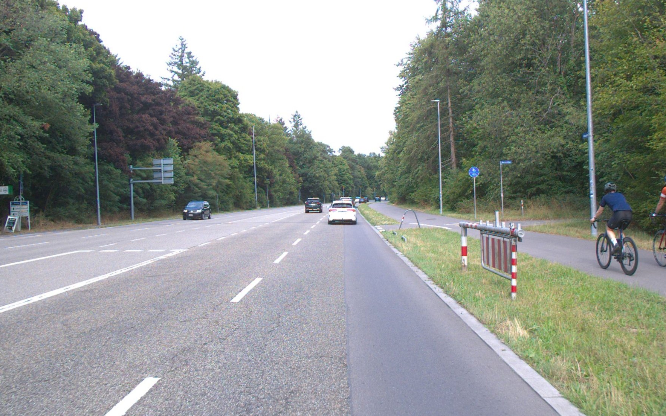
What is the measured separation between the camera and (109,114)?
47986 millimetres

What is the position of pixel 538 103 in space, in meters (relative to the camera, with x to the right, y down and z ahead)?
(14.60, -7.08, 42.77)

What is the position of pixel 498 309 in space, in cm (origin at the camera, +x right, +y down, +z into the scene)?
(224, 131, 820)

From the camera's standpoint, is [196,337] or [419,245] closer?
[196,337]

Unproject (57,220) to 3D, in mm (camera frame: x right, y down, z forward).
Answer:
(-19903, 824, 44461)

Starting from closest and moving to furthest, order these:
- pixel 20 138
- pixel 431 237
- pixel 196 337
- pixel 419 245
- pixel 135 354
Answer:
pixel 135 354 < pixel 196 337 < pixel 419 245 < pixel 431 237 < pixel 20 138

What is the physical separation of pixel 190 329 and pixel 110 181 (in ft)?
162

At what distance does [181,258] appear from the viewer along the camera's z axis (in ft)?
55.6

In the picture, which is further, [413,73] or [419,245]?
[413,73]

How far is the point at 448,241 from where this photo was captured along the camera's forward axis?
20.4m

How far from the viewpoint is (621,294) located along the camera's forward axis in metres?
9.28

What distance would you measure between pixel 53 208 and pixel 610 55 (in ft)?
132

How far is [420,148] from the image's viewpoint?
69403 mm

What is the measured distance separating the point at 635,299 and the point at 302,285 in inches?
222

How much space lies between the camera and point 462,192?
4537cm

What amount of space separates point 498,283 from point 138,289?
21.4ft

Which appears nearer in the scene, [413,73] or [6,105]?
[6,105]

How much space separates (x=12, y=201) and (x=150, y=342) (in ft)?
124

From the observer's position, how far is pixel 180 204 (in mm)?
71094

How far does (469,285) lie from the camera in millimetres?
10916

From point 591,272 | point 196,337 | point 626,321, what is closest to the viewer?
point 196,337

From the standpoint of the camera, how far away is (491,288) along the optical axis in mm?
10549

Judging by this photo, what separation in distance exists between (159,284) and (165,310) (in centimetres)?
284
